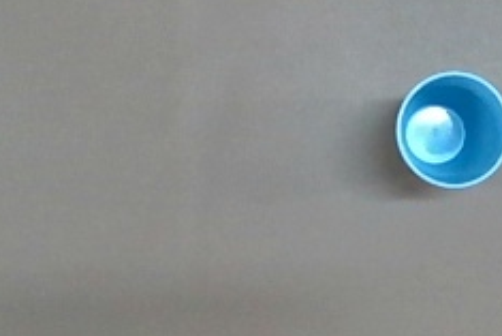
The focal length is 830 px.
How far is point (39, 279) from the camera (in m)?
0.68
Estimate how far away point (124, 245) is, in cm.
67.3
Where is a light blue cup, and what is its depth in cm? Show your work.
Pixel: (451, 118)
Edge pixels: (453, 71), (453, 187)
Apparent size = 187 - 71 = 116 px
Physical size: about 8.6 cm
Depth = focal length * physical size / apparent size = 830 * 8.6 / 116 = 61.5 cm
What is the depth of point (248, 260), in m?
0.67
